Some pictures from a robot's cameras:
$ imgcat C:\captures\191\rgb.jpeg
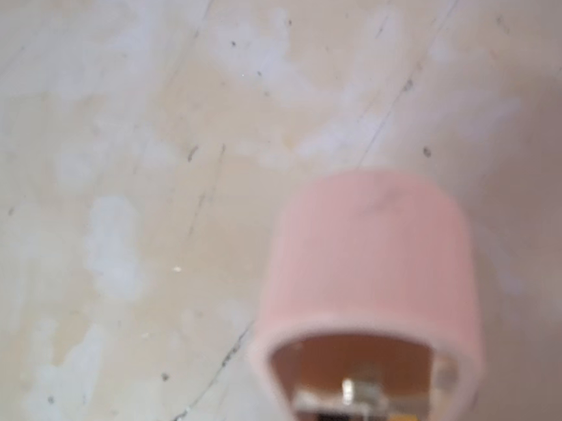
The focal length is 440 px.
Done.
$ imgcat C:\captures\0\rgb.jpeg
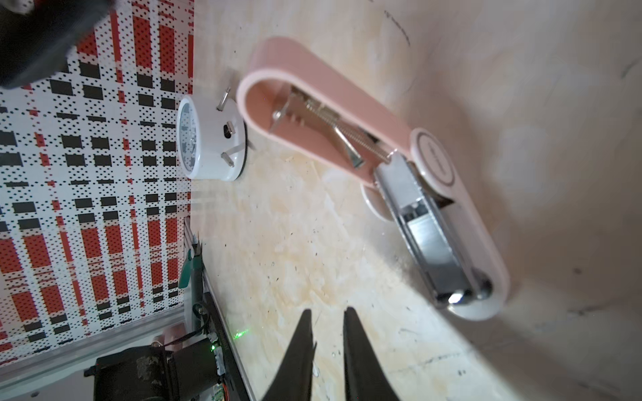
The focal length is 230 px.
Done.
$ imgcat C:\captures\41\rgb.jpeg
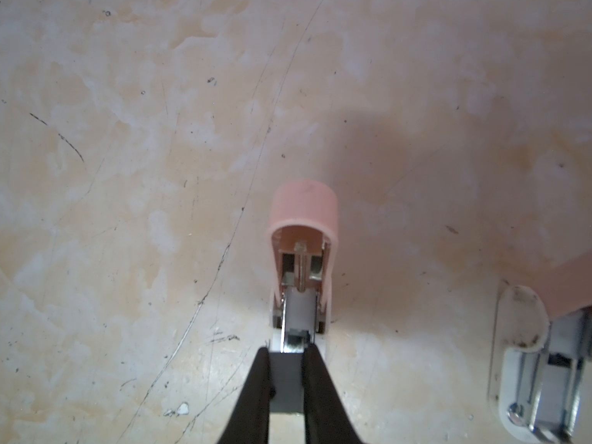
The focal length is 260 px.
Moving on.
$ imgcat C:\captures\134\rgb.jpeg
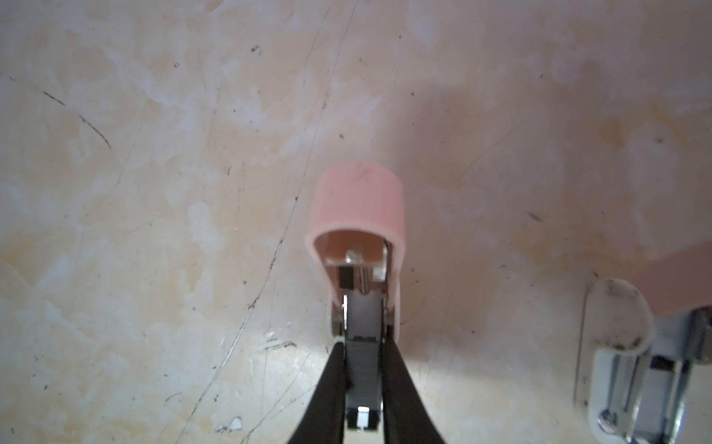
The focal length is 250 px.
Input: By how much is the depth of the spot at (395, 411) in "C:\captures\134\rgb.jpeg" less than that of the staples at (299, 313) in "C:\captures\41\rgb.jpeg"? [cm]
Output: 5.6 centimeters
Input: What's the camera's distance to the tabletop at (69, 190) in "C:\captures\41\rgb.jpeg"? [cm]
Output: 14.9 centimeters
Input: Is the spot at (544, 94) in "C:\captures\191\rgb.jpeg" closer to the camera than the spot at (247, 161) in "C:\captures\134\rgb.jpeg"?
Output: Yes
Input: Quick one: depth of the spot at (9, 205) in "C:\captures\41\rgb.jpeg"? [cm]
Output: 15.2 centimeters
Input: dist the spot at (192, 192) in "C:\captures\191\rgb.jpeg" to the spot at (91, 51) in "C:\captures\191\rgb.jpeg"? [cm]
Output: 4.4 centimeters
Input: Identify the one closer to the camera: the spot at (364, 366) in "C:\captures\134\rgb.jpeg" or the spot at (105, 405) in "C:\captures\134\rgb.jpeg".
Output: The spot at (364, 366) in "C:\captures\134\rgb.jpeg"
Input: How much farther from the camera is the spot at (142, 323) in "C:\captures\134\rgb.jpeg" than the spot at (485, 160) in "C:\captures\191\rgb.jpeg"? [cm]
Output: 3.0 centimeters
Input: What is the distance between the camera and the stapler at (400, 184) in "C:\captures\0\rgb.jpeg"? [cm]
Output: 8.6 centimeters
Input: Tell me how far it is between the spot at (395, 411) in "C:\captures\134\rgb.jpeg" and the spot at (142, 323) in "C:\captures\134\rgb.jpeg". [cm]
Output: 13.8 centimeters
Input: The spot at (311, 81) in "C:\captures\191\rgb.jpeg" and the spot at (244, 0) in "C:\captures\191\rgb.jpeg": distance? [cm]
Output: 2.6 centimeters
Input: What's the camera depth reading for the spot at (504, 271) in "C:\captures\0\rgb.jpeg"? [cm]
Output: 7.9 centimeters
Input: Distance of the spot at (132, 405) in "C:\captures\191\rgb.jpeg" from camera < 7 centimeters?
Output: No
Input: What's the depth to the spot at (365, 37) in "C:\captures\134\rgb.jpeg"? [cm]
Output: 11.5 centimeters
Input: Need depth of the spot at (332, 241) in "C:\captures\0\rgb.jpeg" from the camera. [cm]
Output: 14.7 centimeters
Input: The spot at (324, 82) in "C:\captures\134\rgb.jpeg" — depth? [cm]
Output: 11.7 centimeters
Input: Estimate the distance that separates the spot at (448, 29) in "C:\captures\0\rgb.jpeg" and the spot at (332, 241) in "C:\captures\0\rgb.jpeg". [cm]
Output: 11.5 centimeters
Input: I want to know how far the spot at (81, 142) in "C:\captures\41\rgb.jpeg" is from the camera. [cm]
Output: 14.9 centimeters
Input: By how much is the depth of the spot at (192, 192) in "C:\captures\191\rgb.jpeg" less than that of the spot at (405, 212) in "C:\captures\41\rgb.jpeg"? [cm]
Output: 2.0 centimeters
